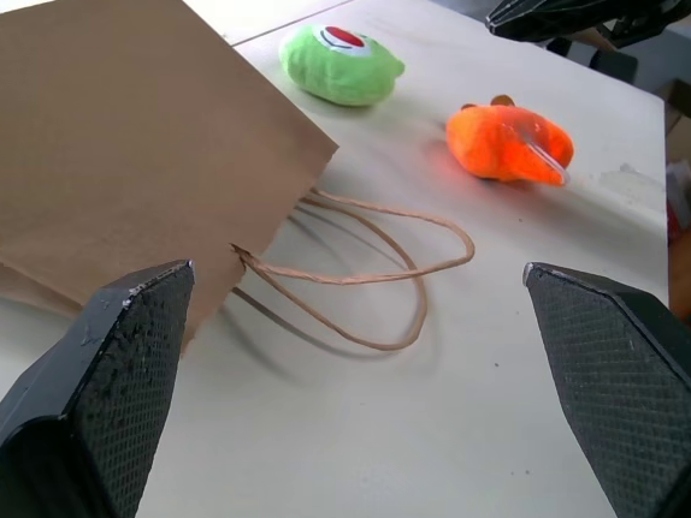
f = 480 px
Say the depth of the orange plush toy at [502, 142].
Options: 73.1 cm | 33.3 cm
33.3 cm
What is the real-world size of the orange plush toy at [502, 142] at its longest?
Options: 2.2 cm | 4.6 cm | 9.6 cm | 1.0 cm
9.6 cm
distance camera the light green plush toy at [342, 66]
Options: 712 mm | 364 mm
364 mm
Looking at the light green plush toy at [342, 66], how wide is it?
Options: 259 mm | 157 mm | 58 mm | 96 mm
58 mm
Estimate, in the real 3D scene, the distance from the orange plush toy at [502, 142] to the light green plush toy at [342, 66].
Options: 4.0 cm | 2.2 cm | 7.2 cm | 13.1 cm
13.1 cm
